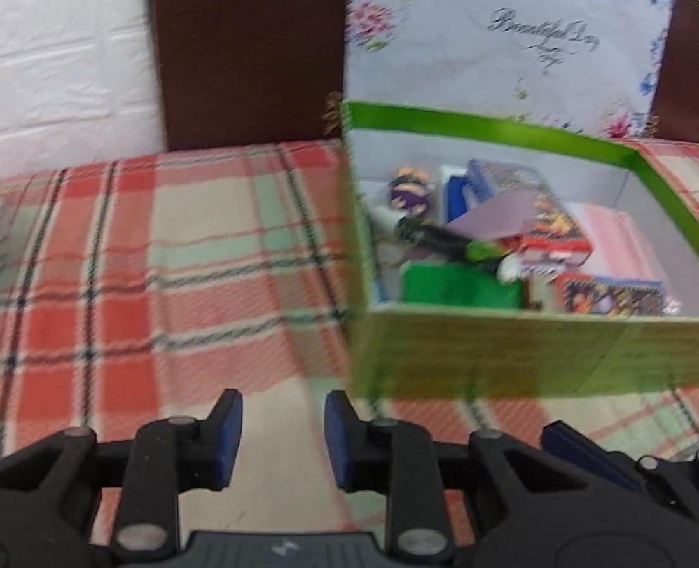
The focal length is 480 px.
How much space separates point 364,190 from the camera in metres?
0.360

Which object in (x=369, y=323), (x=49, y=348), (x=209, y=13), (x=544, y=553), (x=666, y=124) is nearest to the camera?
(x=544, y=553)

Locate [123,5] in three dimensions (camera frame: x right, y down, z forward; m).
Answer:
(-0.181, -0.237, 0.316)

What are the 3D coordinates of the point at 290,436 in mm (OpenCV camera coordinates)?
(-26, 70, 208)

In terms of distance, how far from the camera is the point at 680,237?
30.9cm

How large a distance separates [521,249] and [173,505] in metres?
0.233

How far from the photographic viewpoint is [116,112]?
378mm

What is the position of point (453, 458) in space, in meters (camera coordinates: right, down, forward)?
(0.023, 0.037, 0.095)

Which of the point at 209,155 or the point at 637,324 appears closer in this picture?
the point at 637,324

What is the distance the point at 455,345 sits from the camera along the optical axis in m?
0.195

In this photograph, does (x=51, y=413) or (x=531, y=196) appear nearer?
(x=51, y=413)

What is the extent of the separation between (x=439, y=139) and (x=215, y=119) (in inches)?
7.86

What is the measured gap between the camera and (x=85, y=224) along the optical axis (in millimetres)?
307

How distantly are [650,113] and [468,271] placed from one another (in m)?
0.556

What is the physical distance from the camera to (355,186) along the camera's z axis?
24.3 centimetres

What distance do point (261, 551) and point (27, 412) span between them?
0.204 meters

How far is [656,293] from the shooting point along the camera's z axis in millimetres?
248

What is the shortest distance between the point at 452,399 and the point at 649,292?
0.466 ft

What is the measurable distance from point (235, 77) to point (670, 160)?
559 mm

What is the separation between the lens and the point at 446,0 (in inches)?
15.00

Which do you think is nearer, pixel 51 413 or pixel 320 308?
pixel 51 413

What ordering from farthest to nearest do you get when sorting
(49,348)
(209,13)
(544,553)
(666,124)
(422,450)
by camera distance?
(666,124), (209,13), (49,348), (422,450), (544,553)

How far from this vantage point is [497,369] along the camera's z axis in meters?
0.212
